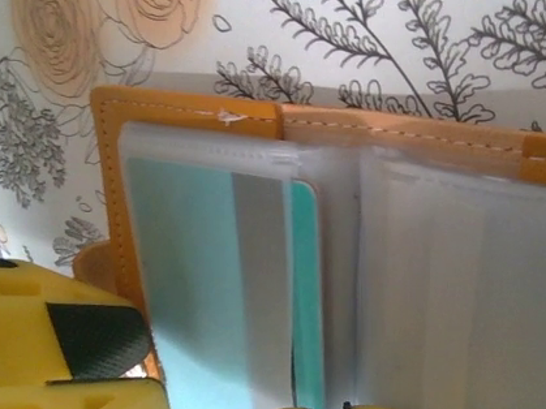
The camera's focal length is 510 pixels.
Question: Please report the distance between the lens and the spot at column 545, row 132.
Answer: about 7.0 centimeters

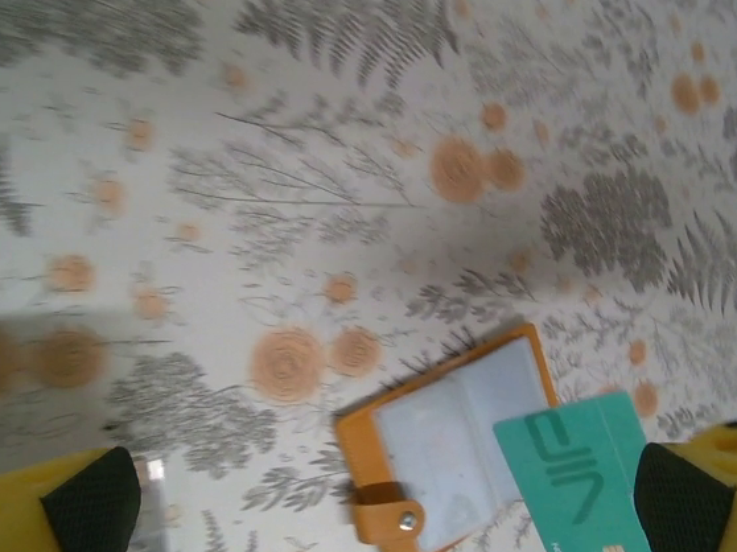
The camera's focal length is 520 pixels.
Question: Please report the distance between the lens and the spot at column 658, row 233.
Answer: about 43.7 centimeters

